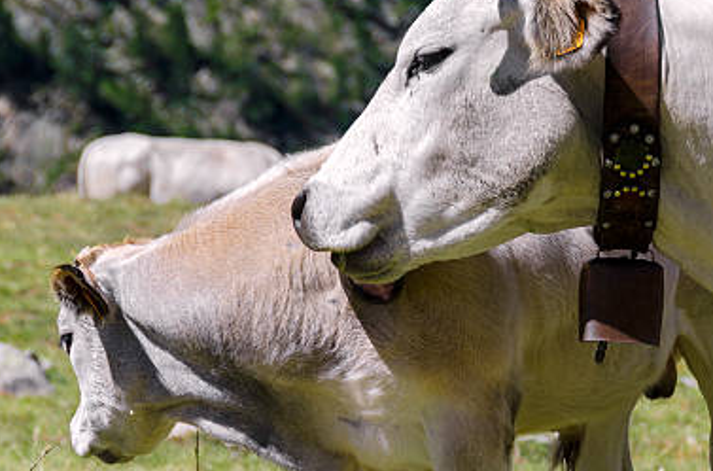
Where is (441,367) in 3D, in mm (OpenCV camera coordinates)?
(273, 425, 4649)

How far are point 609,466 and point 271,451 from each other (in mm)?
1617

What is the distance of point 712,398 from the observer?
5753mm

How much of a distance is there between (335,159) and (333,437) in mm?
1534

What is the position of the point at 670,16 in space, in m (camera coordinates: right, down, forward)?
(0.75, -0.52, 3.45)

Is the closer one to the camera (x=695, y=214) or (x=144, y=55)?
(x=695, y=214)

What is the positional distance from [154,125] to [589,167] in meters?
31.7

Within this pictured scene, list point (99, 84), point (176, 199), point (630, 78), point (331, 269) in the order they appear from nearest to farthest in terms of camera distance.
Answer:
point (630, 78)
point (331, 269)
point (176, 199)
point (99, 84)

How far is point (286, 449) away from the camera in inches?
198

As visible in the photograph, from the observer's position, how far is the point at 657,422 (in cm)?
1157

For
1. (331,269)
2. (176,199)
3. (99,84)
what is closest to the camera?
(331,269)

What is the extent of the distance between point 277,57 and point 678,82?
33.0 metres

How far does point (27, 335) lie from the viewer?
1381 cm

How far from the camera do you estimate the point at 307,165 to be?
5.26 metres

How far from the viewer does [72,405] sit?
1126 centimetres

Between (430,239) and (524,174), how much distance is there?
305 mm

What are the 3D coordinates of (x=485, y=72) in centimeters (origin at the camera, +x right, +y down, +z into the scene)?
(31, -39, 348)

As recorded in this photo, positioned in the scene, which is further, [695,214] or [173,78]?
[173,78]

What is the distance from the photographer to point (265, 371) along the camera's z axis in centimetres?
495

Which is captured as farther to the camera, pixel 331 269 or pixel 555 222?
pixel 331 269

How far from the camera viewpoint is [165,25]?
3544cm

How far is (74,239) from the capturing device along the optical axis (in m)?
18.8

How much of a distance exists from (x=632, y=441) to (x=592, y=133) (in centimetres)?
777
